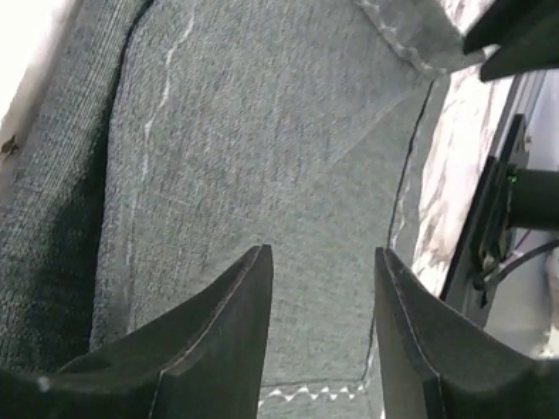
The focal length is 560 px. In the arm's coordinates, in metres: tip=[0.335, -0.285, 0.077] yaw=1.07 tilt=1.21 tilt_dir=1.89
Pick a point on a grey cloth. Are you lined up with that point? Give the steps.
Grey cloth: at (246, 102)
Going straight down, the gripper lands at: (164, 236)
Offset right in the picture ≈ 0.040 m
Offset up in the picture ≈ 0.043 m
Picture right, in the arm's axes = (cos(yaw), sin(yaw)) = (cos(1.07), sin(1.07)) = (0.480, 0.877)
Picture up, in the arm's axes = (-sin(yaw), cos(yaw)) = (-0.877, 0.480)
Move = offset right * picture right + offset up * picture up = 0.040 * (0.480, 0.877) + 0.043 * (-0.877, 0.480) = (-0.019, 0.056) m
New position = tip + move = (0.335, -0.285) + (-0.019, 0.056) = (0.316, -0.229) m
Distance to move = sqrt((-0.019)^2 + 0.056^2) = 0.059 m
Lined up (within 0.02 m)? 0.059 >= 0.02, so no
